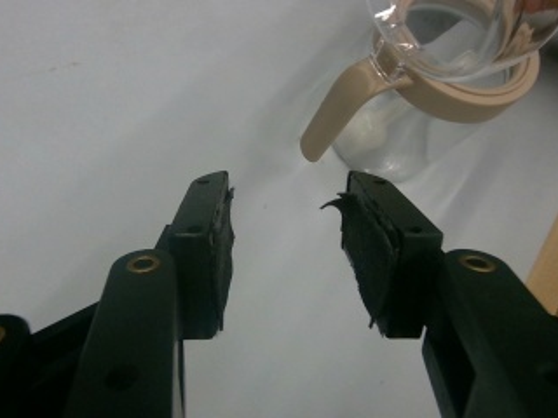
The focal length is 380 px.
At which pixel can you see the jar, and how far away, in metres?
[379,152], 0.263 metres

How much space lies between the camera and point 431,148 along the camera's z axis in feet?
0.90

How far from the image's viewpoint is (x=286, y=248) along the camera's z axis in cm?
23.1

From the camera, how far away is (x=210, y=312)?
7.9 cm

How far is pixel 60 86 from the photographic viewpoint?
23.4 centimetres

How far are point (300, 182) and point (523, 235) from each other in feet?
0.53

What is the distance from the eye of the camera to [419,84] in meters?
0.18

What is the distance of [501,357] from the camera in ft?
0.17

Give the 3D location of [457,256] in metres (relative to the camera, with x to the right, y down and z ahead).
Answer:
(0.035, 0.009, 0.076)

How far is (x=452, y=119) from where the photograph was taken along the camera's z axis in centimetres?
18.4

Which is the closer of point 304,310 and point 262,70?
point 304,310

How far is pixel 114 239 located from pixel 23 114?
99mm

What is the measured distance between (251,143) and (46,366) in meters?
0.20

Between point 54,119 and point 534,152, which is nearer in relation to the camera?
point 54,119

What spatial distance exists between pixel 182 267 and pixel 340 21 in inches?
11.31

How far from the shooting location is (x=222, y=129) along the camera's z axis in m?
0.25

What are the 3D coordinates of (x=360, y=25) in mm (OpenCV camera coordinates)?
(65, -148, 307)

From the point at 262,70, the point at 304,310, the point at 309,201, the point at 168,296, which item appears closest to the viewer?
the point at 168,296
